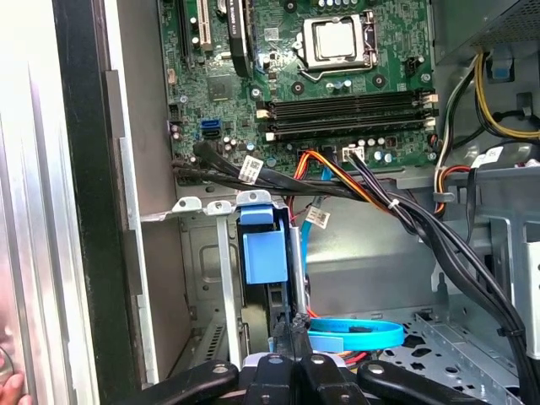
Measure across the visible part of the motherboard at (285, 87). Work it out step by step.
Physical span ≈ 24.4 cm
Edges: (167, 87), (431, 87)
Apparent span = 431 − 167 = 264 px
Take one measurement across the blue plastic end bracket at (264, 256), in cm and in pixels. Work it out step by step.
Physical span ≈ 2.6 cm
Edges: (263, 232), (267, 282)
Apparent span = √((267 − 263)² + (282 − 232)²) = 50 px
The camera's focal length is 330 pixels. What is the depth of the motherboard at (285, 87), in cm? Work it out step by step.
Depth = focal length × physical span / apparent span = 330 × 24.4 / 264 = 30.5 cm
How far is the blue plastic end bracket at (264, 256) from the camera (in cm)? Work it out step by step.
Depth = focal length × physical span / apparent span = 330 × 2.6 / 50 = 17.2 cm
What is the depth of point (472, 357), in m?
0.249
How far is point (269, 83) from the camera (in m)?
0.307
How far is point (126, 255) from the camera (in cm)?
15.8
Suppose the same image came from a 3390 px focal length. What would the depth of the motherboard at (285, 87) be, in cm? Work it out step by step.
Depth = focal length × physical span / apparent span = 3390 × 24.4 / 264 = 313.3 cm
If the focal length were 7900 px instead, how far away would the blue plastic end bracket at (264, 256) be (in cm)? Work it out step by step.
Depth = focal length × physical span / apparent span = 7900 × 2.6 / 50 = 410.8 cm
